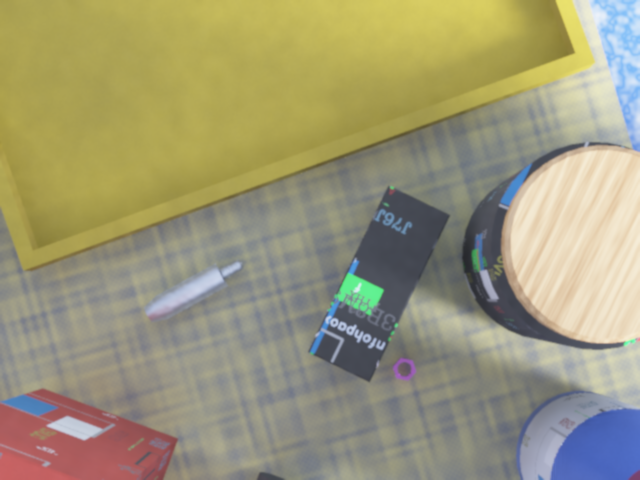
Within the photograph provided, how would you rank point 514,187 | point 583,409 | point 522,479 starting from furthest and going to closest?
point 522,479 → point 583,409 → point 514,187

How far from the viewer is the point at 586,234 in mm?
549

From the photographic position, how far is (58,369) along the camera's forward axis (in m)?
0.70

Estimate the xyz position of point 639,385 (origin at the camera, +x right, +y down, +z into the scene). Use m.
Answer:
(0.150, 0.069, 0.699)

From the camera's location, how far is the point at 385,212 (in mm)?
627

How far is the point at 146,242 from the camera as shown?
0.70 meters

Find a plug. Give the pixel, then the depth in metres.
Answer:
(190, 291), 0.691 metres

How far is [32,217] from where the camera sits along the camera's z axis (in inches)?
27.62

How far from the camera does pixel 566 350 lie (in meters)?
0.70

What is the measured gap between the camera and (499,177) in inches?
27.69

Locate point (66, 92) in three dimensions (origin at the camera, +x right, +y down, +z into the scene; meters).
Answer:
(-0.120, -0.070, 0.704)

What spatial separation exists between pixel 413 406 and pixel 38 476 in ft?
0.79

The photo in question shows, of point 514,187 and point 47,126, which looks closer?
point 514,187

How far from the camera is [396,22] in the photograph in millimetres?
704

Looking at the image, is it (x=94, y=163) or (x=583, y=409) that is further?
(x=94, y=163)

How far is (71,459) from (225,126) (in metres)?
0.22

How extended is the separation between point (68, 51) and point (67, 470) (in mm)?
258

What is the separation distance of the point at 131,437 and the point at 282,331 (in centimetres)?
9.5
